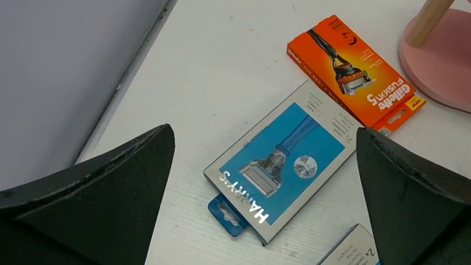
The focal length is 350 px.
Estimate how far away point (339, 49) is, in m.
0.516
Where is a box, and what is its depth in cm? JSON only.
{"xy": [271, 171], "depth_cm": 41.3}
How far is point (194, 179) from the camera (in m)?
0.438
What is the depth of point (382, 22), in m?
0.575
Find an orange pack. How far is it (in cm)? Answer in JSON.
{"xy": [333, 55], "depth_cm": 51.1}
